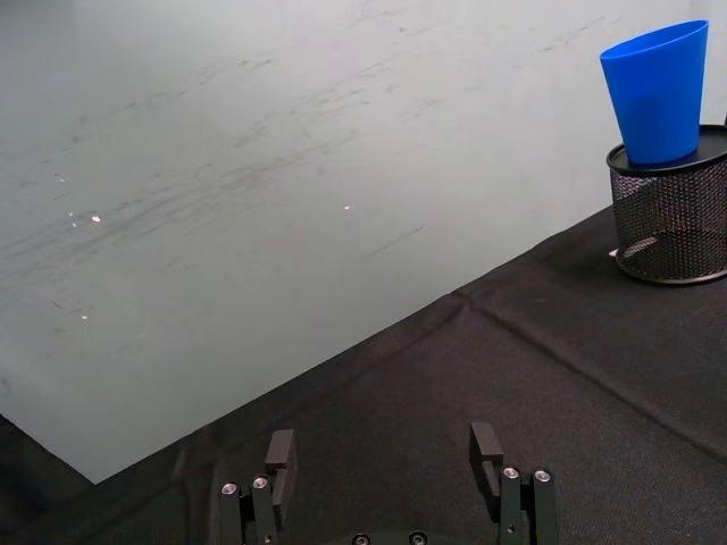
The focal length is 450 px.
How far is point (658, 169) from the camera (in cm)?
31.4
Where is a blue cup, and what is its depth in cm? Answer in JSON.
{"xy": [660, 91], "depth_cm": 29.4}
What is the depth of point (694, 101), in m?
0.30
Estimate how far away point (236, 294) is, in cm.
68.2
